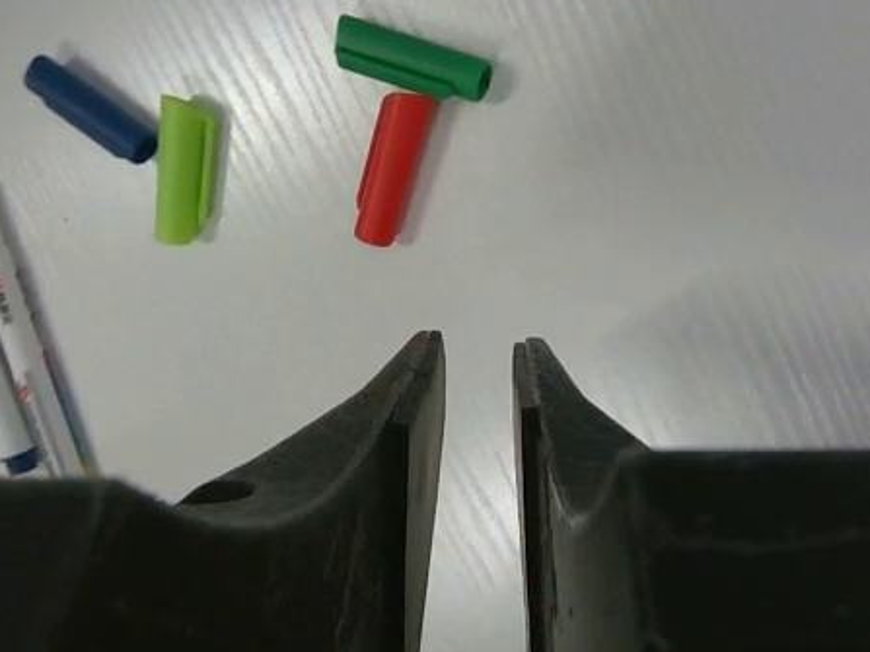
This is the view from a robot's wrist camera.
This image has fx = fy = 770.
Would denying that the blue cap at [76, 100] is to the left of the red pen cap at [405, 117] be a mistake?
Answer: Yes.
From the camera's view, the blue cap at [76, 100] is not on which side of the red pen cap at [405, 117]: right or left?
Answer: Right.
